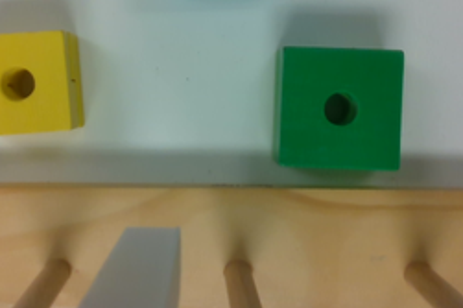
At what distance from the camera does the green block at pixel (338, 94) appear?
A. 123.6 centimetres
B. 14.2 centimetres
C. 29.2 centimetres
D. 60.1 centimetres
C
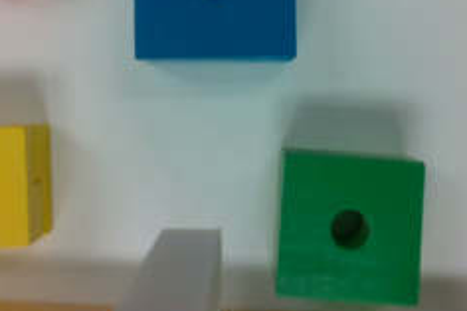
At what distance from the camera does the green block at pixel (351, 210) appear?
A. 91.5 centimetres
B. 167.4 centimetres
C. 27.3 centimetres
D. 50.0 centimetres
C
